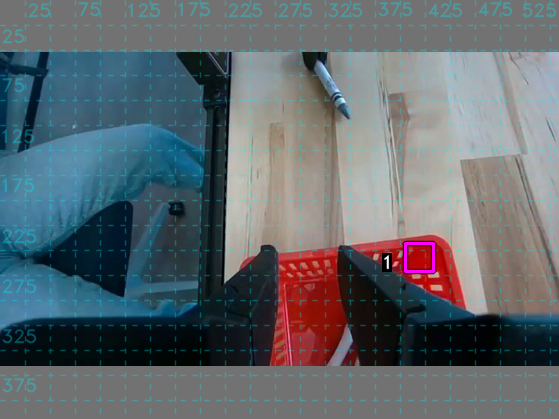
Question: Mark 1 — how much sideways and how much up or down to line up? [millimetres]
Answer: Right: 64 millimetres, down: 25 millimetres.

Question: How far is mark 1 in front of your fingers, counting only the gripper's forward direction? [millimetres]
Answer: 43 millimetres.

